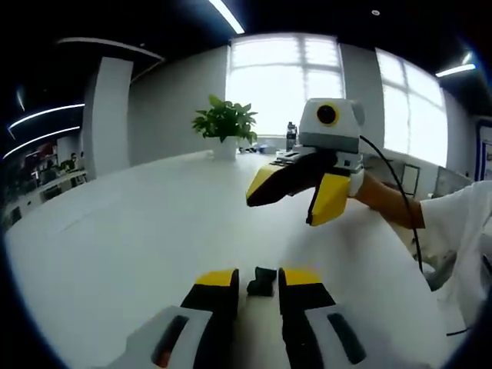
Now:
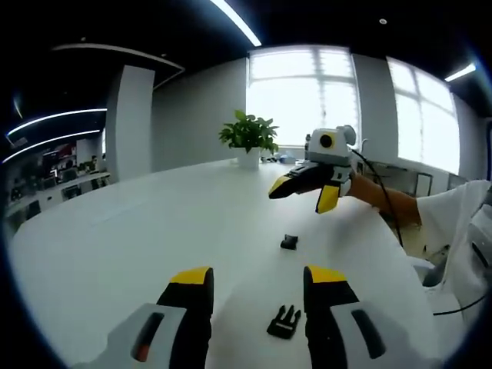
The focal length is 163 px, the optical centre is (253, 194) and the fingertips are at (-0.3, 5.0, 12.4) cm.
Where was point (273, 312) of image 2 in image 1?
out of view
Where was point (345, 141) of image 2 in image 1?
[354, 116]
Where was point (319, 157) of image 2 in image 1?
[316, 138]
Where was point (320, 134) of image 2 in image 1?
[317, 106]
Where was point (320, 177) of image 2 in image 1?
[318, 166]
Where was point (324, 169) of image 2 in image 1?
[324, 155]
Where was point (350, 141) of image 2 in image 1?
[358, 118]
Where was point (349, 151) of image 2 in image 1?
[357, 132]
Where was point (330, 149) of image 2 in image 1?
[333, 126]
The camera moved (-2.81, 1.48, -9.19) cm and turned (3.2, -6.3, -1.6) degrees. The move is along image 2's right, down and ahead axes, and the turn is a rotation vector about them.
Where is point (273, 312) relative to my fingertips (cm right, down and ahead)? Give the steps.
Match in image 1: out of view, so can't triangulate
Estimated depth ≈ 11.5 cm
Right of the camera ≈ 1.8 cm
Down from the camera ≈ 10.5 cm
From the fingertips = (right, down, depth) − fingertips = (1.8, 10.5, 11.5) − (-0.3, 5.0, 12.4) = (2.1, 5.5, -0.9) cm
Would closing now pinch that exact spot? no
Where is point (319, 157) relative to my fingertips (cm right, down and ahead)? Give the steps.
Match in image 1: (316, 138)
Lens distortion: too large to triangulate
Estimated depth ≈ 27.3 cm
Right of the camera ≈ 11.9 cm
Down from the camera ≈ -6.7 cm
From the fingertips = (right, down, depth) − fingertips = (11.9, -6.7, 27.3) − (-0.3, 5.0, 12.4) = (12.2, -11.7, 14.9) cm
Would closing now pinch that exact spot? no
